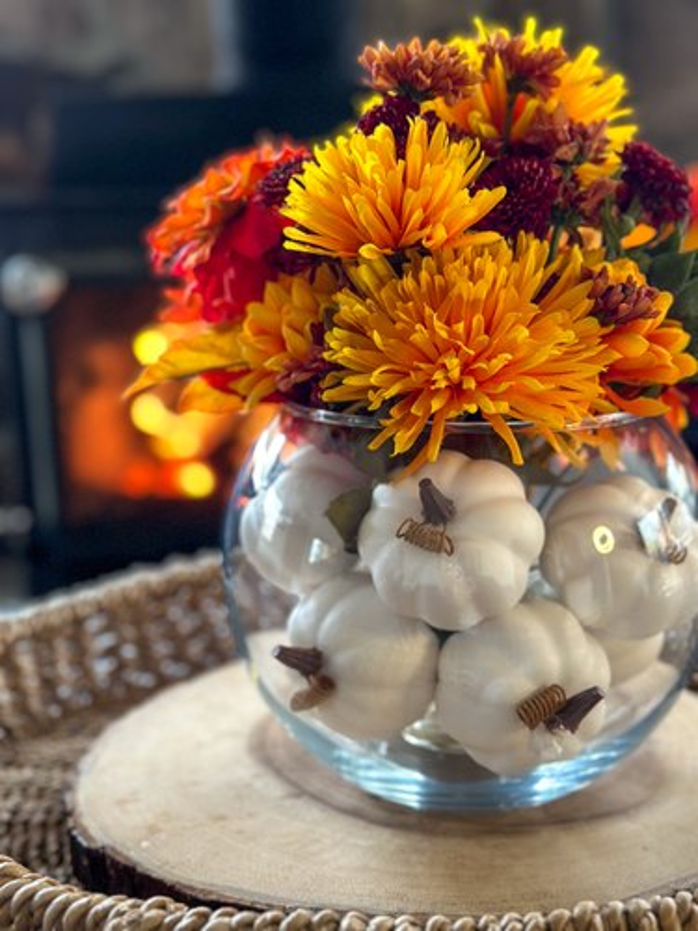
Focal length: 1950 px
Measured side to side, is the yellow-orange mum bloom located at <469, 345> larger than 20 cm?
A. Yes B. No
Answer: B
Could you tell me the width of the brown pumpkin stem located at <661, 533> (cm)?
Answer: 1.2 cm
What's the depth to the yellow-orange mum bloom located at <469, 345>?
A. 18.8 cm B. 68.1 cm C. 35.8 cm
Answer: B
I'm curious how wide the miniature white pumpkin located at <451, 540> is.
A. 26.1 cm B. 12.9 cm C. 3.1 cm D. 6.4 cm
Answer: D
Okay, and how long is the burgundy flower located at <419, 69>?
A. 2.8 cm B. 4.4 cm
Answer: B
At what distance from the camera does the dark red flower located at <239, 263> appear?
A. 43.5 cm B. 76.0 cm
Answer: B
